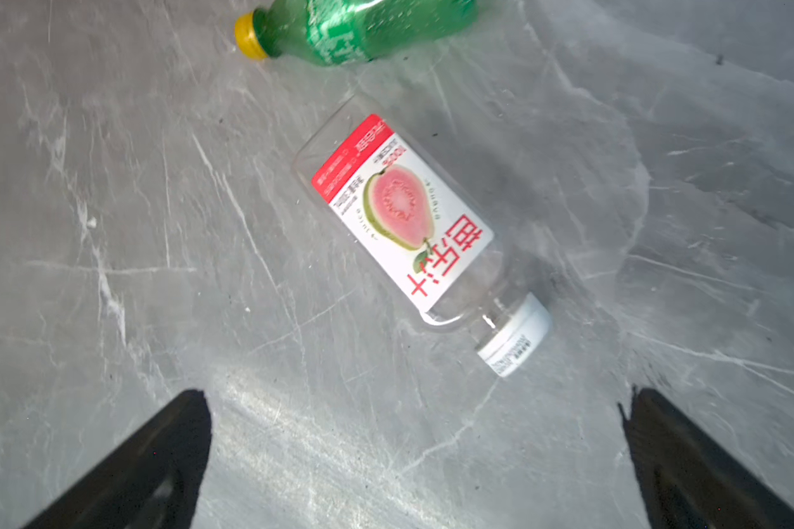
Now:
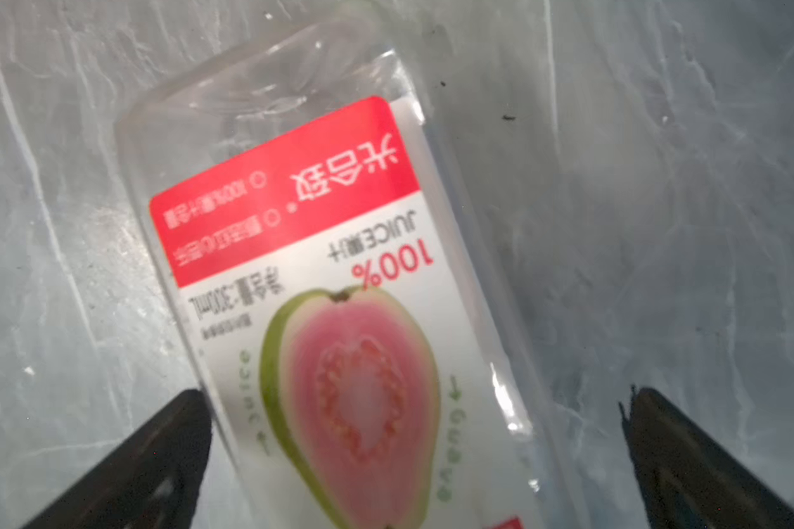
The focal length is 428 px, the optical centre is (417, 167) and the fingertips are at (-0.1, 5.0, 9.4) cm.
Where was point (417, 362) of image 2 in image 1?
[412, 180]
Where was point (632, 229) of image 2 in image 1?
[501, 162]
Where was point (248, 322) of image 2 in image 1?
[356, 198]
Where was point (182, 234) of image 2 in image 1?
[324, 184]
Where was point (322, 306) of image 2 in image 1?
[377, 178]
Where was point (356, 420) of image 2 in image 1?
[401, 207]
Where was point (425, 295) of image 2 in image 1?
[407, 160]
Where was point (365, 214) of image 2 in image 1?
[380, 146]
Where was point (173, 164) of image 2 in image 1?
[314, 162]
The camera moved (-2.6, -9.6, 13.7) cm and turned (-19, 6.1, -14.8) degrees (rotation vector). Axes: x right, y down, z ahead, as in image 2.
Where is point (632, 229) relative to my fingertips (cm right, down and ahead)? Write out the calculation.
Match in image 1: (501, 162)
Lens distortion: small
With the camera's turn undone = (501, 162) rotated by (19, -6.1, 14.8) degrees = (475, 34)
Parallax in y = 34 - 229 = -195 px
Pixels from centre = 34 - 167 = -133 px
Depth = (focal length × move down - pixels from centre × move ahead) / parallax = (428 × (-9.6) - (-133) × 13.7) / (-195) = (-4108.8 - (-1822.1)) / (-195) = -2286.7 / (-195) = 11.7 cm
Right of the camera = (x - centre x) × depth / focal length = (632 - 417) × 11.7 / 428 = 5.9 cm
Down from the camera = (y - centre y) × depth / focal length = (229 - 167) × 11.7 / 428 = 1.7 cm
Offset = (right, down, depth) - fingertips = (5.9, 1.7, 11.7) - (-0.1, 5.0, 9.4) = (6.0, -3.3, 2.3) cm
Would the fingertips close on that exact spot? no
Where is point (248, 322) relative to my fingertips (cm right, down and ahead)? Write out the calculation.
Match in image 1: (356, 198)
Lens distortion: small
With the camera's turn undone = (356, 198) rotated by (19, -6.1, 14.8) degrees = (318, 30)
Parallax in y = 30 - 322 = -292 px
Pixels from centre = 30 - 167 = -137 px
Depth = (focal length × move down - pixels from centre × move ahead) / parallax = (428 × (-9.6) - (-137) × 13.7) / (-292) = (-4108.8 - (-1876.9)) / (-292) = -2231.9 / (-292) = 7.6 cm
Right of the camera ≈ -3.0 cm
Down from the camera ≈ 2.6 cm
Offset = (right, down, depth) - fingertips = (-3.0, 2.6, 7.6) - (-0.1, 5.0, 9.4) = (-2.9, -2.4, -1.8) cm
Would the fingertips close on that exact spot? no
